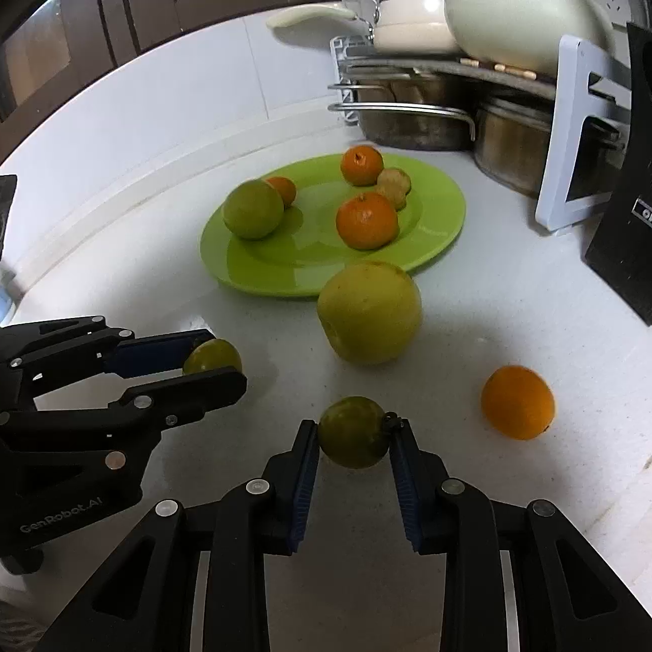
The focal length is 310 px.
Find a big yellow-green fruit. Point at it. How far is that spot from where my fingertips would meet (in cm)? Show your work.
Where the fingertips would meet: at (357, 430), depth: about 12.9 cm
Big yellow-green fruit: at (370, 306), depth: about 13.1 cm
Ahead = object depth - fingertip depth = 13.1 - 12.9 = 0.2 cm
Right of the fingertips: about 0.6 cm
Down from the fingertips: about -5.3 cm
Straight-line distance = sqrt(ahead^2 + right^2 + down^2) = sqrt(0.2^2 + 0.6^2 + (-5.3)^2) = 5.3 cm
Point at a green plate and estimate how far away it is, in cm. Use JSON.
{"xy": [298, 259], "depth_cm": 21.6}
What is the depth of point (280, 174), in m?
0.291
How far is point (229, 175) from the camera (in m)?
0.367
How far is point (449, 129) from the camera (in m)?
0.298
